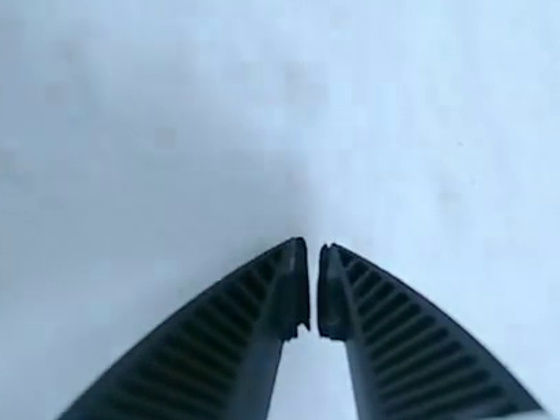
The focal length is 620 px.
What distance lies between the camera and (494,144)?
0.12m

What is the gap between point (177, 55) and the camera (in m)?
0.12

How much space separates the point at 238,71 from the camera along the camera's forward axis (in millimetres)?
118

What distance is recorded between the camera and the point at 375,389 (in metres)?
0.09

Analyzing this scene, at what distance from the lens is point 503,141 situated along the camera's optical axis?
4.93 inches

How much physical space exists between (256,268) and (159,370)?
2.7 cm

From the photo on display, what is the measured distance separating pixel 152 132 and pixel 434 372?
2.67 inches

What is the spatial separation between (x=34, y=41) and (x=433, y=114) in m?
0.08

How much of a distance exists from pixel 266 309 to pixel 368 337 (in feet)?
0.06

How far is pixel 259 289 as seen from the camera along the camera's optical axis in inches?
4.40

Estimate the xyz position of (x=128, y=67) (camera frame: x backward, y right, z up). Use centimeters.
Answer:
(-11.7, -2.8, 2.6)

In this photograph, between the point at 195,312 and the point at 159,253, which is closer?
the point at 195,312

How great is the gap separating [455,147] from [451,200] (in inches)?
0.45

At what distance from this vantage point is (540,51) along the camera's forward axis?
0.393 feet

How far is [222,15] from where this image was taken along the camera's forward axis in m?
0.12

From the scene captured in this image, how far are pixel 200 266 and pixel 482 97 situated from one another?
0.07 metres

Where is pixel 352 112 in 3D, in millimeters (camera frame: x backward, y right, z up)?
(-122, 14, 19)

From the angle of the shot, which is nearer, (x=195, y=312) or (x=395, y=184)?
(x=195, y=312)

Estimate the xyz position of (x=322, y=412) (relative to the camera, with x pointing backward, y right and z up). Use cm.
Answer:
(-14.2, 1.0, -4.5)

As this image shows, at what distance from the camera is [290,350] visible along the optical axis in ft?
0.45
